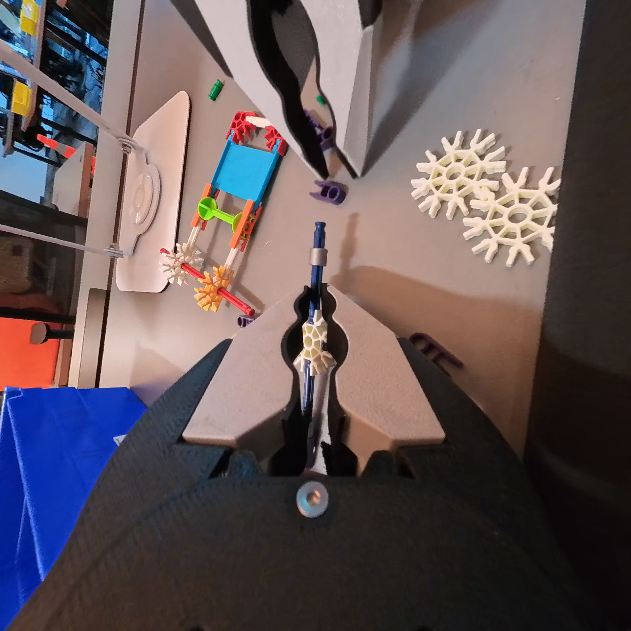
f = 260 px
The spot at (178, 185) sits 11 inches from the camera.
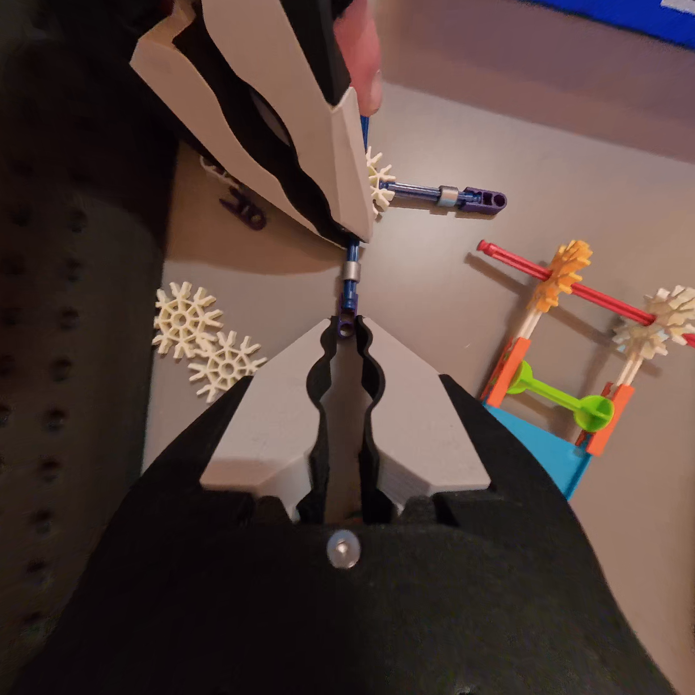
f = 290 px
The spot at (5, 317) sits 5 inches from the camera.
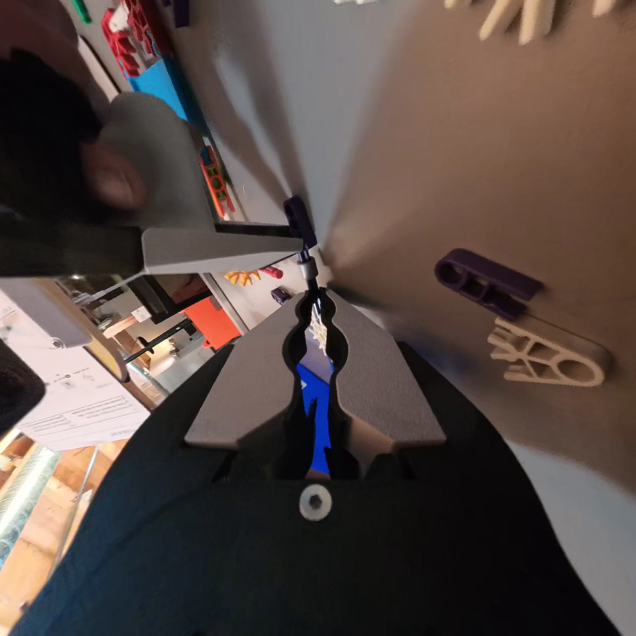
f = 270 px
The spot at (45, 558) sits 103 inches from the camera.
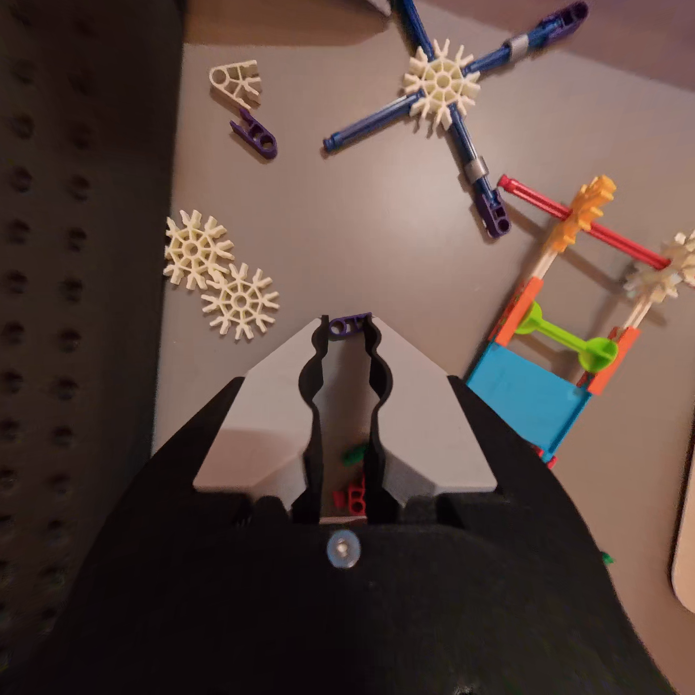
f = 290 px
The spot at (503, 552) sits 2 inches from the camera.
